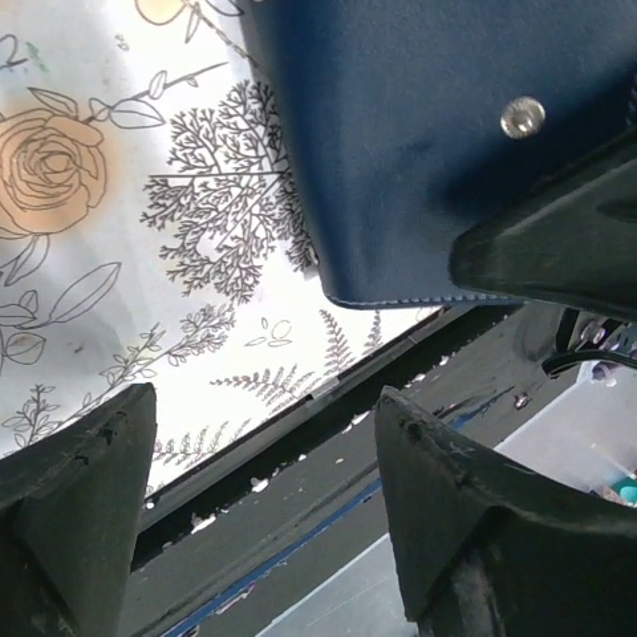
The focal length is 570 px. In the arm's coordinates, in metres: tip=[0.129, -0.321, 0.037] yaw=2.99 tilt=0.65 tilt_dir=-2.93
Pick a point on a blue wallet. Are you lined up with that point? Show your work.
Blue wallet: at (405, 76)
Spot straight below the gripper: (208, 342)
Offset right in the picture ~ 0.042 m
Offset up in the picture ~ 0.072 m
Picture right, in the arm's axes = (cos(yaw), sin(yaw)) = (cos(2.99), sin(2.99)) = (-0.989, 0.151)
Picture up, in the arm's axes = (-sin(yaw), cos(yaw)) = (-0.151, -0.989)
Move = offset right * picture right + offset up * picture up = 0.042 * (-0.989, 0.151) + 0.072 * (-0.151, -0.989) = (-0.052, -0.065) m
New position = tip + move = (0.129, -0.321) + (-0.052, -0.065) = (0.077, -0.386) m
Distance to move = sqrt((-0.052)**2 + (-0.065)**2) = 0.083 m
Lined up (within 0.02 m)? 0.083 >= 0.02, so no
